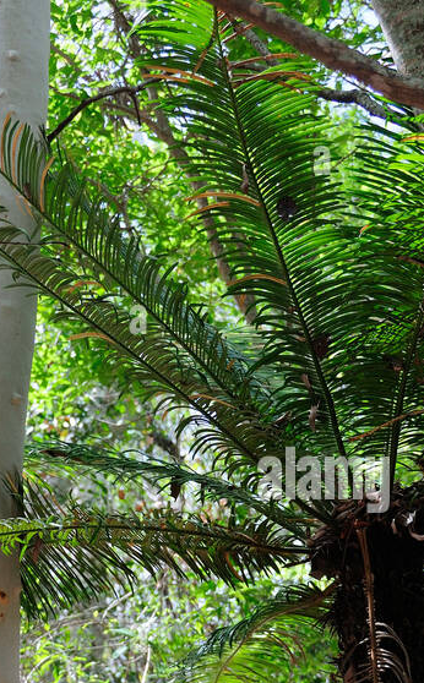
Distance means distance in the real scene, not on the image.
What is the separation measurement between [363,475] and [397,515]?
0.18 meters

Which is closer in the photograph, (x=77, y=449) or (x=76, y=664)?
(x=77, y=449)

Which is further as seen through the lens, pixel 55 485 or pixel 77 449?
pixel 55 485

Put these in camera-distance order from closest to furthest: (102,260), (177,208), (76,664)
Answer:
(102,260)
(76,664)
(177,208)

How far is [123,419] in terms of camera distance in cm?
1071

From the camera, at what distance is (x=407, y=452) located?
4.44 metres

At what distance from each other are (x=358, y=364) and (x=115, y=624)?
443cm

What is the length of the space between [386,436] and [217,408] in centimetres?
61

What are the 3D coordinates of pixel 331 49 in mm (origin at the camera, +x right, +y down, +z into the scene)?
(262, -620, 2752)

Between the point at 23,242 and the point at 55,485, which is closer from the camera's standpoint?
the point at 23,242

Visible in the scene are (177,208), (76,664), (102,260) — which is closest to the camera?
(102,260)

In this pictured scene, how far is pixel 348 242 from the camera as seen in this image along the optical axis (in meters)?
4.03

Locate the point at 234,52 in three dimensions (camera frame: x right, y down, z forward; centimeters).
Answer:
(10, -110, 498)

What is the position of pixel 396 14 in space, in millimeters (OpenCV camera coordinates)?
(645, -1119, 4420)

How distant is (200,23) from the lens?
3682 mm

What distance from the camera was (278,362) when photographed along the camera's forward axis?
4325 mm

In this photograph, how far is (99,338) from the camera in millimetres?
4968

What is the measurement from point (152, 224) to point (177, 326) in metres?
4.45

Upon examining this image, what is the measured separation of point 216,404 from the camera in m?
4.35

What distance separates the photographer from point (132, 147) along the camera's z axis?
9096mm

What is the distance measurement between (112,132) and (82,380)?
1780 mm

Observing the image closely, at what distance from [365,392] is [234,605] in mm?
4202

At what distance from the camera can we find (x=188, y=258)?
861cm
